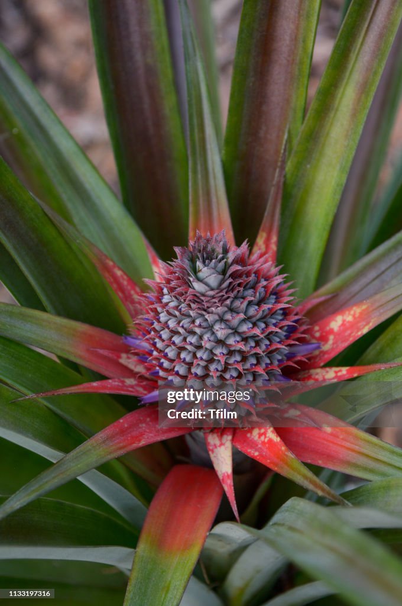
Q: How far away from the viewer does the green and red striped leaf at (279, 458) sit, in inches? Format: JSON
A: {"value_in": 13.4}
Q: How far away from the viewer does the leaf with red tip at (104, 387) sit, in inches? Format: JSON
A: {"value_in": 14.5}
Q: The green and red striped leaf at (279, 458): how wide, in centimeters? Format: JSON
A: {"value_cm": 1.2}
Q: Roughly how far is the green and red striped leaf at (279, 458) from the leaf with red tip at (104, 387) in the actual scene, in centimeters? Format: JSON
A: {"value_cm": 8.8}
